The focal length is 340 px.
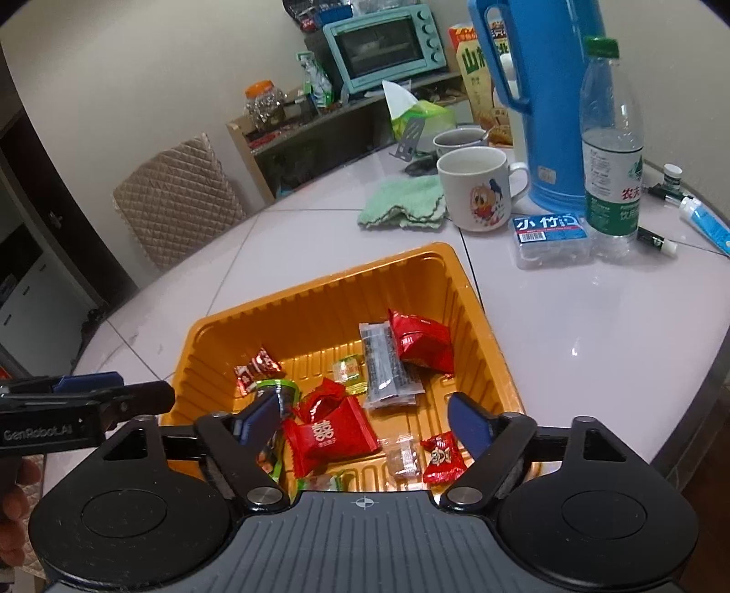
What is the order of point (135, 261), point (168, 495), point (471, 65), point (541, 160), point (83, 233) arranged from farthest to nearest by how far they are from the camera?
point (83, 233)
point (135, 261)
point (471, 65)
point (541, 160)
point (168, 495)

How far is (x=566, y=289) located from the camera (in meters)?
0.292

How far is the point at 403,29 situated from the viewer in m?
0.949

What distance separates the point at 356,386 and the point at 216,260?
42.8 cm

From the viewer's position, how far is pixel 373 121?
4.159ft

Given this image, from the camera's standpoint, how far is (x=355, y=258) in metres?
0.438

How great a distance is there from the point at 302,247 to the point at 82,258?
3.099 metres

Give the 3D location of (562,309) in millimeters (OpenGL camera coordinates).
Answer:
(184, 6, -280)

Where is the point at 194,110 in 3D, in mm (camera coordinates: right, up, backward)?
(-690, 831, -1074)

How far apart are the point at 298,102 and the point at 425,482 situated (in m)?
1.146

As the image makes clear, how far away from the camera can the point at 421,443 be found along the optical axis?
23.3cm

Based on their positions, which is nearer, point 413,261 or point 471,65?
point 413,261

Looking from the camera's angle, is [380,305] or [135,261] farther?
[135,261]

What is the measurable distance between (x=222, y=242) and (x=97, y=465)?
0.646 metres

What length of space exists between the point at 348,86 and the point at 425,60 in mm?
346

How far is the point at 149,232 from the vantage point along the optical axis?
3.502 feet

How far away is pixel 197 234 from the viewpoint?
3.783 ft

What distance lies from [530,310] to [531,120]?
22.7cm

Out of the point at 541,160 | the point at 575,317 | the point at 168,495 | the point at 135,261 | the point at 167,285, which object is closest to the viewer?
the point at 168,495

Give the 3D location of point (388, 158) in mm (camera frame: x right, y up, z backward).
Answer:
(50, 326, -654)

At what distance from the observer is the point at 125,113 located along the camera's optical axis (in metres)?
0.942

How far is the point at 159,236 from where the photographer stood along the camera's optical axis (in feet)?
3.581

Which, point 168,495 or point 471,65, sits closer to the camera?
point 168,495
